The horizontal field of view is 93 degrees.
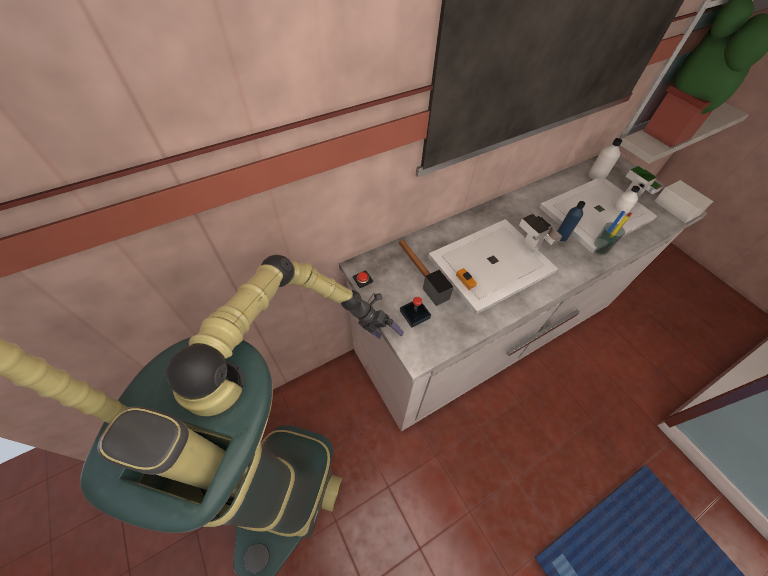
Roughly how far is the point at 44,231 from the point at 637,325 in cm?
303.0

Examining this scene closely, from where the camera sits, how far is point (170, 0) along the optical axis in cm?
70.3

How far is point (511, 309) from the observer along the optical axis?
1.473 metres

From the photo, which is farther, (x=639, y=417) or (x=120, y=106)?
(x=639, y=417)

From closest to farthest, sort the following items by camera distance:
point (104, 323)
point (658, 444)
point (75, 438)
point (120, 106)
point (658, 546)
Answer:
point (120, 106) < point (104, 323) < point (75, 438) < point (658, 546) < point (658, 444)

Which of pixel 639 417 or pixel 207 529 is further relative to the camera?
pixel 639 417

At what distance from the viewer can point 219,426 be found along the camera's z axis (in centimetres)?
83.3

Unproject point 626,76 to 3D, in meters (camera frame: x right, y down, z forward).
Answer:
(1.085, -0.947, 1.632)

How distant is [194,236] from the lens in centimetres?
111.7

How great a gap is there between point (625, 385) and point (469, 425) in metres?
1.023

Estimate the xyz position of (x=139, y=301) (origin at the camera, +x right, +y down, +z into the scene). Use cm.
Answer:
(-79.8, 4.4, 119.1)

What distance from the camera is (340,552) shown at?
172.4 cm

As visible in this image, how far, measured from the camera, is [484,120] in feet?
4.498

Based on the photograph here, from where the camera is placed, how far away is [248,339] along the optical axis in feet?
5.444

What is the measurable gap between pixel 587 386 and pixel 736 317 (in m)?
1.313

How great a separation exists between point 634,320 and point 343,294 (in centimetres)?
224.7

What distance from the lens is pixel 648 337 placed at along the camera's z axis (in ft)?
7.968

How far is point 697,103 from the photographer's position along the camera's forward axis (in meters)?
1.788

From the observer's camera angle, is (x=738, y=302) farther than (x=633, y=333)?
Yes

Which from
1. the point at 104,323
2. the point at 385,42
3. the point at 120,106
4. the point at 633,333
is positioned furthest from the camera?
the point at 633,333

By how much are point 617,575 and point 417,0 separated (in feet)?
7.895

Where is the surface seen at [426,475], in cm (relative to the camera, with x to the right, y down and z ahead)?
(22.4, 98.8, 192.1)

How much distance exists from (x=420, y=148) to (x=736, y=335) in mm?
2639
